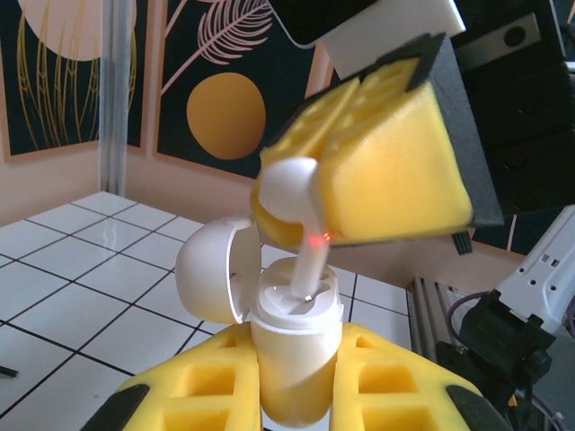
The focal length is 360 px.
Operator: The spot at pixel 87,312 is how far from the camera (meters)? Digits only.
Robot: 0.462
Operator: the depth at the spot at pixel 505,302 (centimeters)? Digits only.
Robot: 40.1
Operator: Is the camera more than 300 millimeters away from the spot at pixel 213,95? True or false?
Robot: True.
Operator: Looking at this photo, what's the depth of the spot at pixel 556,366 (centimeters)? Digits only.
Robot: 56.7
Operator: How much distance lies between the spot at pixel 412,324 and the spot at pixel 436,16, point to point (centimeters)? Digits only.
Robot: 54.8
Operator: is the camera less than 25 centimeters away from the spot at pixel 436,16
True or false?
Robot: True.
